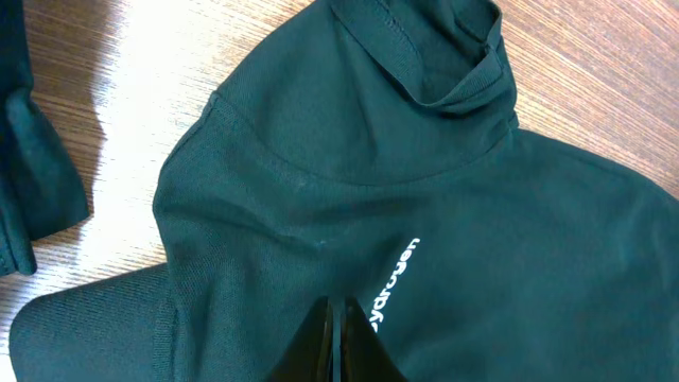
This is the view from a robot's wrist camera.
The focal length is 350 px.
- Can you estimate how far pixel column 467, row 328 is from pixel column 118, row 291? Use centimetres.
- around 20 cm
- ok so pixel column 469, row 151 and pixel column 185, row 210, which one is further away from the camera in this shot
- pixel column 469, row 151
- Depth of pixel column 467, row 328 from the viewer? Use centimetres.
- around 22 cm
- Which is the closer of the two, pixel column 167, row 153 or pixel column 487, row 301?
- pixel column 167, row 153
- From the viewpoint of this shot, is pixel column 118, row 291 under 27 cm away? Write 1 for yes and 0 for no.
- 1
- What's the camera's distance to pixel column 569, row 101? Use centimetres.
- around 25 cm
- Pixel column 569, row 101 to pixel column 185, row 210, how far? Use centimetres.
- around 27 cm
